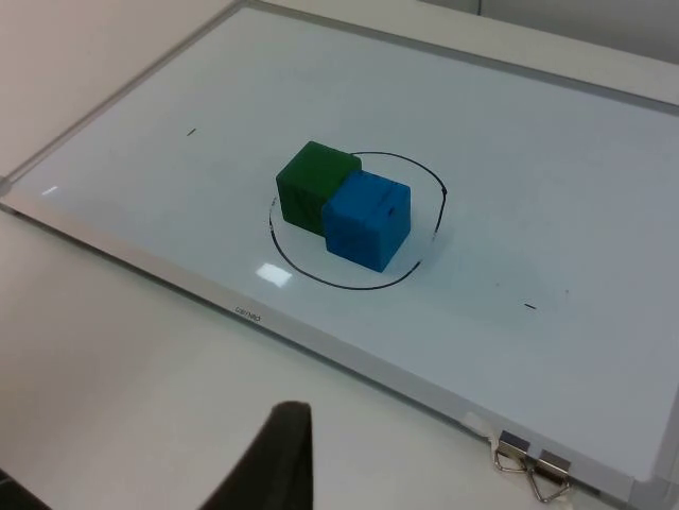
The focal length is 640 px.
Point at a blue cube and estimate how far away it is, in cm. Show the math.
Pixel: (366, 217)
Endpoints: (350, 259), (383, 177)
Apparent size = sqrt((383 - 350)^2 + (259 - 177)^2) = 88 px
True size ≈ 6.7 cm
Depth = focal length * true size / apparent size = 640 * 6.7 / 88 = 48.7 cm
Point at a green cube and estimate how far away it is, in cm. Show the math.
Pixel: (310, 180)
Endpoints: (290, 222), (331, 149)
Apparent size = sqrt((331 - 290)^2 + (222 - 149)^2) = 84 px
True size ≈ 6.7 cm
Depth = focal length * true size / apparent size = 640 * 6.7 / 84 = 51.0 cm
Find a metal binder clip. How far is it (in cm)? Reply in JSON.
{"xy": [550, 466], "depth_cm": 38.8}
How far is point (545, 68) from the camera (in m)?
0.665
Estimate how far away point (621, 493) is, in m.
0.376
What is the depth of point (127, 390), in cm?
44.8
